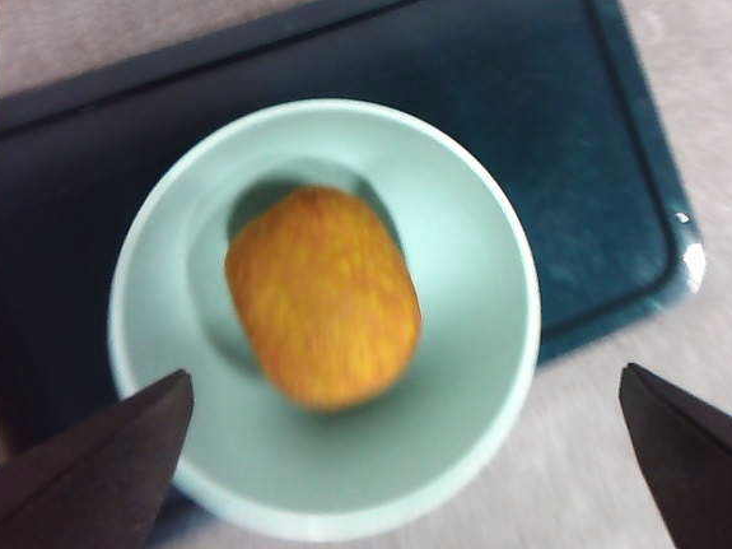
> Taking the mint-green bowl at (483, 224) as reference, does the golden oval fruit at (323, 297) lie to the right or left of it in the picture?
(A) right (B) left
(B)
> Which way in the image should the gripper move, vertically, to close in on the mint-green bowl at (483, 224)? Pick up or down.
(A) up (B) down
(A)
> Is 6 inches of forward travel too little to carry the fingertips to the point where they line up with the mint-green bowl at (483, 224)?
(A) Yes (B) No
(B)
